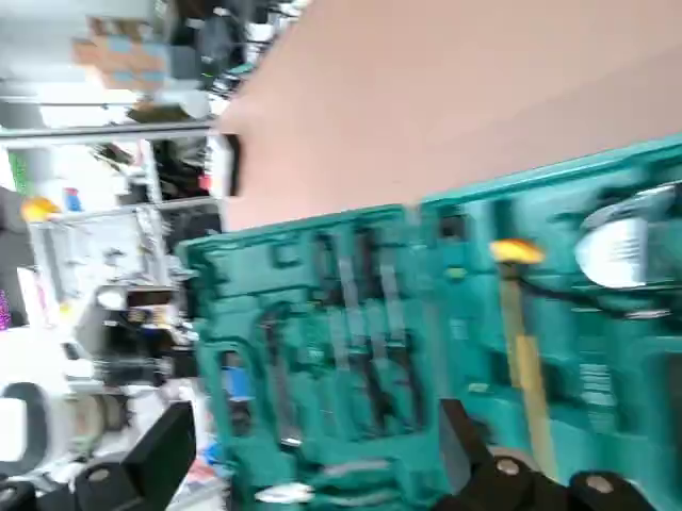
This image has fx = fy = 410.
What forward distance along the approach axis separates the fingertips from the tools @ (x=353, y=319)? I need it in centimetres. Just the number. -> 26.9
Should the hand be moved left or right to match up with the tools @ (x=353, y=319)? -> right
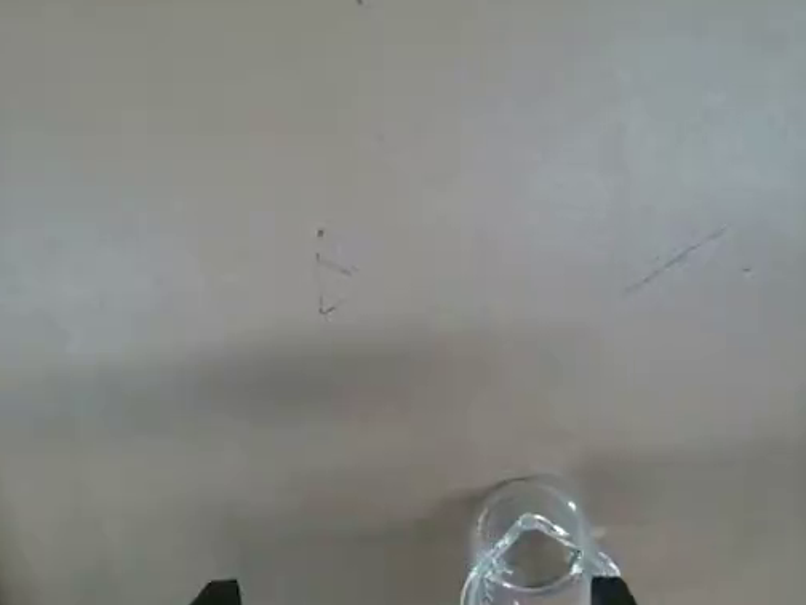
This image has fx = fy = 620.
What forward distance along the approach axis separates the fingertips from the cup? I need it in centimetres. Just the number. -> 8.4
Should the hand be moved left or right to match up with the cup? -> right
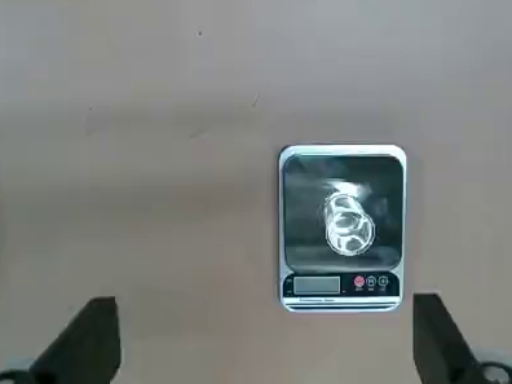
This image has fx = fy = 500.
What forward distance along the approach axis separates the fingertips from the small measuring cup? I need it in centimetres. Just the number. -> 40.4
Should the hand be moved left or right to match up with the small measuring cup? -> right
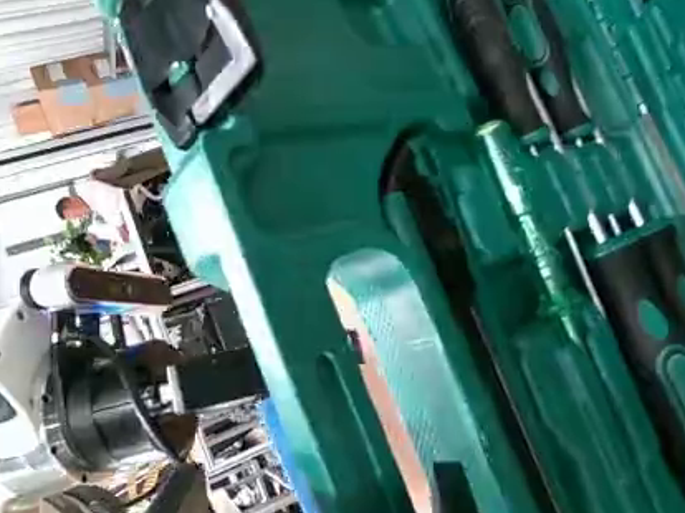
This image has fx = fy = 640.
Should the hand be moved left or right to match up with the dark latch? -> left
